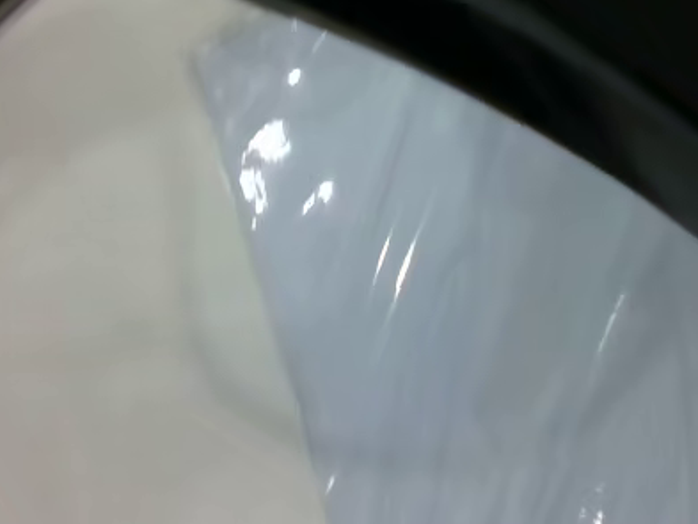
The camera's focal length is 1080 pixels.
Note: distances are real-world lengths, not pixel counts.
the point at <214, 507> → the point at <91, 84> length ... 0.164 meters
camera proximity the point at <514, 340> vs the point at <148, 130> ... The point at <514, 340>
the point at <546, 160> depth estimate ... 0.319 meters
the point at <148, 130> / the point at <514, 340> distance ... 0.157 meters
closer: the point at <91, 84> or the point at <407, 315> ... The point at <407, 315>
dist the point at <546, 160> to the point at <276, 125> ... 0.096 meters
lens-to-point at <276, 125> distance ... 0.365 meters
